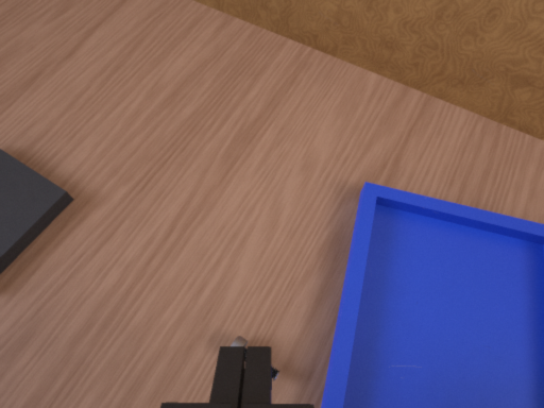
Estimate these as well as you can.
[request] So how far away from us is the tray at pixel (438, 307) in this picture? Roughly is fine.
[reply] 19 cm
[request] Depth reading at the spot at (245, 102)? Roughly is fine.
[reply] 25 cm
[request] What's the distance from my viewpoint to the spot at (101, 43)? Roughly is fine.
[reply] 28 cm
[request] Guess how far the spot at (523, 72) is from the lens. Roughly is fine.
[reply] 53 cm
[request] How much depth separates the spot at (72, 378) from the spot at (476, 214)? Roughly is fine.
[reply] 3 cm
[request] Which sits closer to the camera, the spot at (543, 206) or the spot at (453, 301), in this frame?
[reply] the spot at (453, 301)
